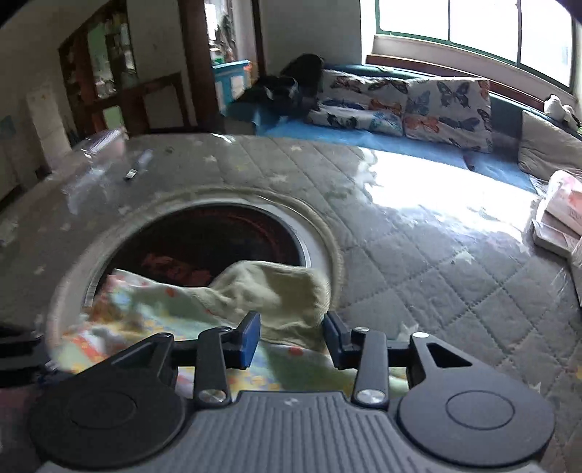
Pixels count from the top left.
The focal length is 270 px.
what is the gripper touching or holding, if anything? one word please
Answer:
fabric
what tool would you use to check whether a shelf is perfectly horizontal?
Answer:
a spirit level
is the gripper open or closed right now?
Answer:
it's open
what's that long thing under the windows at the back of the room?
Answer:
it's a blue couch with patterned cushions on it.
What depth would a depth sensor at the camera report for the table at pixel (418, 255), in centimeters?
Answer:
23.8
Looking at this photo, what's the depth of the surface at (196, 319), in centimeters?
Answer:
17.9
